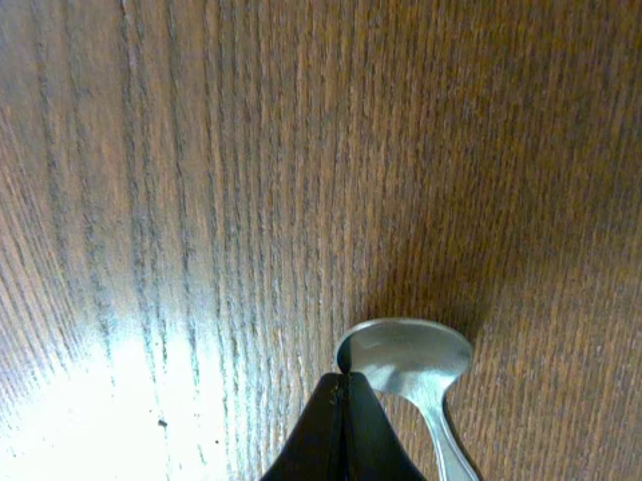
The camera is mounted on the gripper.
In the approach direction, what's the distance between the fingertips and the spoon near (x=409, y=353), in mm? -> 7 millimeters
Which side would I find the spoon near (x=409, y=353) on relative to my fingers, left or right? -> right
